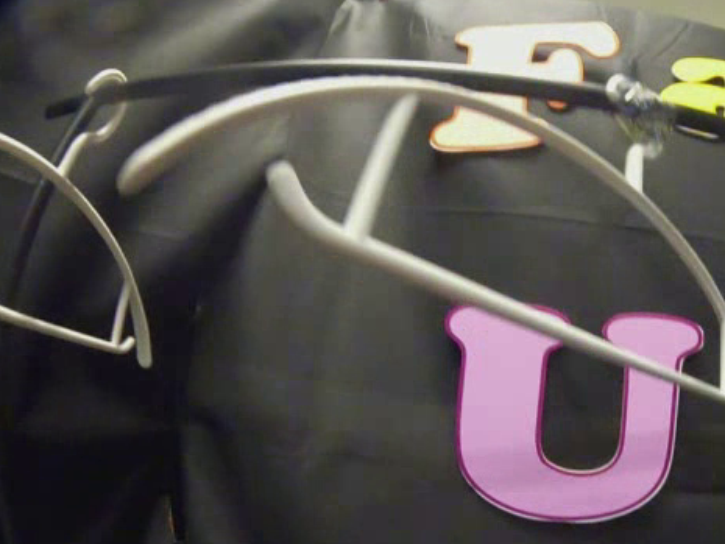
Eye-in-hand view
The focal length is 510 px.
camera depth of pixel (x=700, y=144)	0.554 m.
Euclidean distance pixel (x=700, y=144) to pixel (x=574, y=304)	0.331 m.
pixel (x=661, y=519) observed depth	0.393 m.
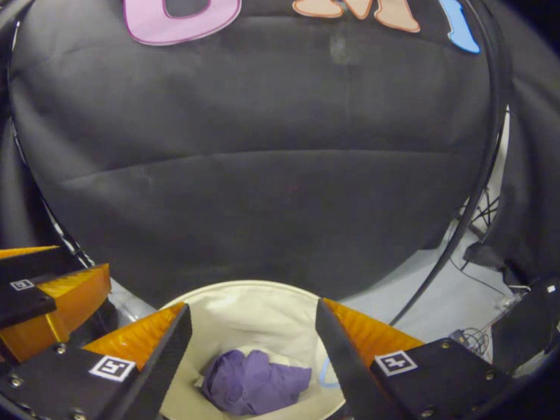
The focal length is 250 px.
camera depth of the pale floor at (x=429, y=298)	0.839 m.
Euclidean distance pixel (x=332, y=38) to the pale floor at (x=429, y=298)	1.096 m.
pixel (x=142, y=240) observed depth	0.522 m.
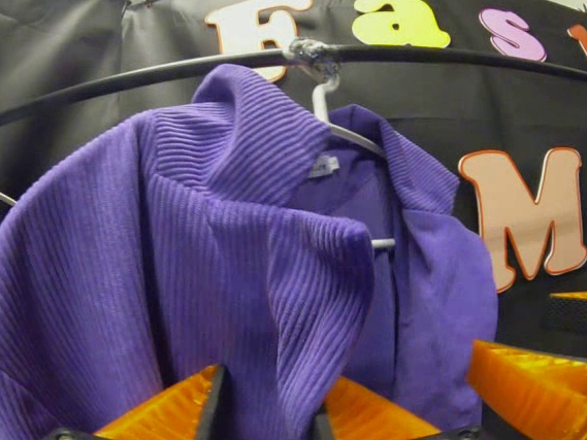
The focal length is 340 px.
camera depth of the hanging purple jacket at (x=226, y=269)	0.113 m.
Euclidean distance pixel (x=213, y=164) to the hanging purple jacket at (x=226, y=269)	0.048 m.
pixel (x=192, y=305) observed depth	0.115 m.
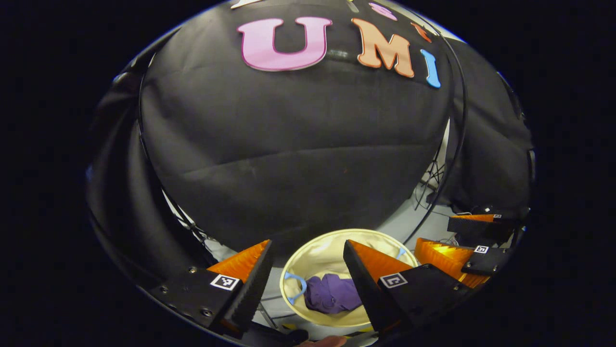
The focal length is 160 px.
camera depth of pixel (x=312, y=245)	0.392 m.
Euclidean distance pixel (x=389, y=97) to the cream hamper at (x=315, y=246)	0.609 m.
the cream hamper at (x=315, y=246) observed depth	0.396 m.
